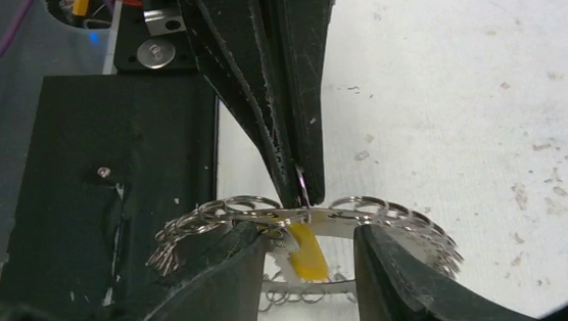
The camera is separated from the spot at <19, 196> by 32.3 centimetres.
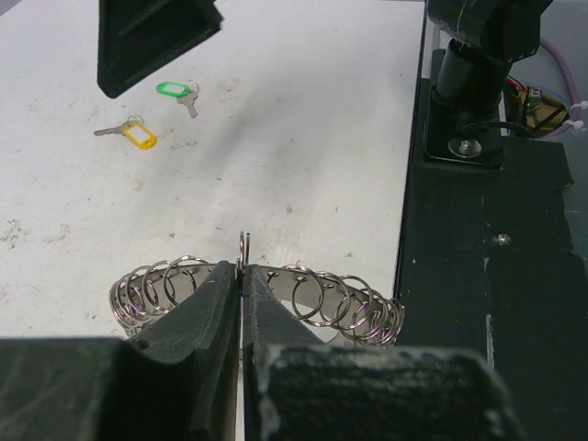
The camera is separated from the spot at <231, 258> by 33.5 centimetres.
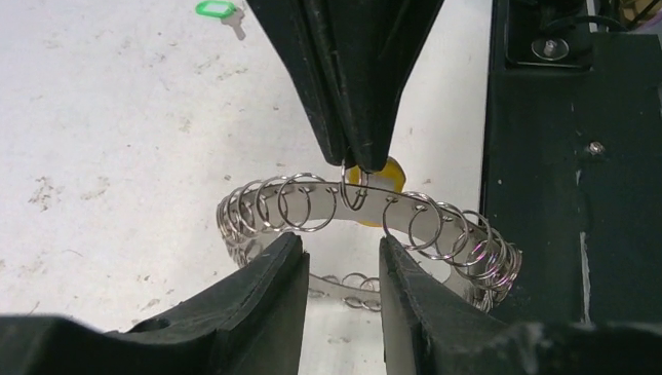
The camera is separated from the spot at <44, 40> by 50.5 centimetres.
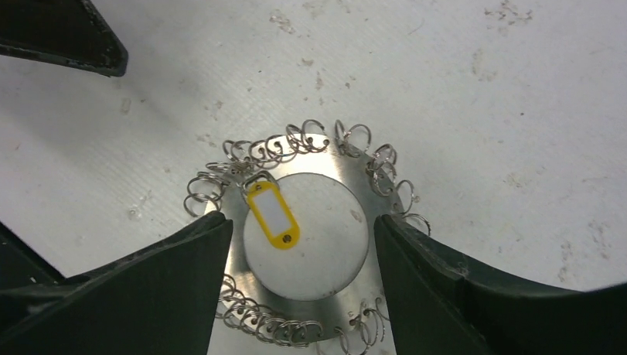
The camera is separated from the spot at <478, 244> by 24.1 centimetres.
